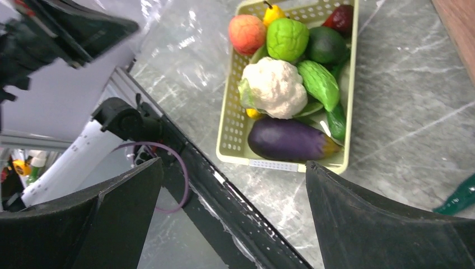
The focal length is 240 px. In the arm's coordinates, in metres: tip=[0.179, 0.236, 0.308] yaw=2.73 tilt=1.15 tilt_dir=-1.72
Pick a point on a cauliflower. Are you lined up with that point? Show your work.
Cauliflower: pixel (273, 92)
Where the gripper would land if lowered straight down: (329, 177)
Offset right in the image ≈ -0.045 m
Offset up in the image ≈ 0.117 m
Image right, in the arm's axes = (cos(yaw), sin(yaw)) = (cos(2.73), sin(2.73)) = (-0.916, 0.400)
Image up, in the arm's axes = (-sin(yaw), cos(yaw)) = (-0.400, -0.916)
Move = offset right × image right + offset up × image up = -0.045 × (-0.916, 0.400) + 0.117 × (-0.400, -0.916) = (-0.006, -0.125) m
New position = tip + move = (0.179, 0.236) + (-0.006, -0.125) = (0.173, 0.111) m
Length of the move = √((-0.006)² + (-0.125)²) = 0.125 m
Lined up (within 0.02 m)? 0.125 ≥ 0.02, so no
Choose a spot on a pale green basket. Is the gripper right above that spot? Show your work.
Pale green basket: pixel (228, 145)
Where the gripper would land if lowered straight down: (329, 177)
Offset right in the image ≈ -0.159 m
Offset up in the image ≈ 0.058 m
Image right, in the arm's axes = (cos(yaw), sin(yaw)) = (cos(2.73), sin(2.73)) = (-0.916, 0.400)
Image up, in the arm's axes = (-sin(yaw), cos(yaw)) = (-0.400, -0.916)
Move = offset right × image right + offset up × image up = -0.159 × (-0.916, 0.400) + 0.058 × (-0.400, -0.916) = (0.122, -0.117) m
New position = tip + move = (0.179, 0.236) + (0.122, -0.117) = (0.301, 0.119) m
Length of the move = √(0.122² + (-0.117)²) = 0.169 m
Lined up (within 0.02 m)? 0.169 ≥ 0.02, so no
